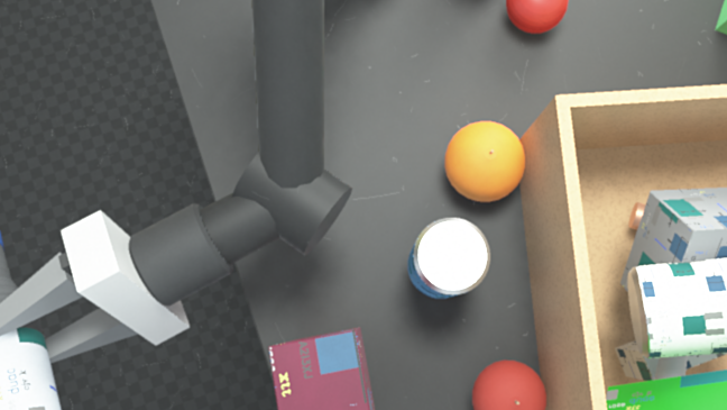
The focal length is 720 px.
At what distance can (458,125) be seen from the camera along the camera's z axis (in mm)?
755

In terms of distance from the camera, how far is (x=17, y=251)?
136.8 centimetres

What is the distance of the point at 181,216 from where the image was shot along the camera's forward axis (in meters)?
0.571

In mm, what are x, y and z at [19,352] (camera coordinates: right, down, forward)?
(-258, 110, 554)

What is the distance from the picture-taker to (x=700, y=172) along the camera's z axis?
740mm

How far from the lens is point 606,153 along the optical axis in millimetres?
745

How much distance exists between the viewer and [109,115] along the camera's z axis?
1.406m

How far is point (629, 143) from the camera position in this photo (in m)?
0.731

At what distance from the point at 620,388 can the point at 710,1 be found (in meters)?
0.454

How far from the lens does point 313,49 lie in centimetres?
51.6

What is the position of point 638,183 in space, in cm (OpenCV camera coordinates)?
(28.8, -2.2, 73.9)

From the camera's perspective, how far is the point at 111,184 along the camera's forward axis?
54.52 inches

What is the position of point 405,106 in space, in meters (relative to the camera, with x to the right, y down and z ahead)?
(0.045, -0.105, 0.759)
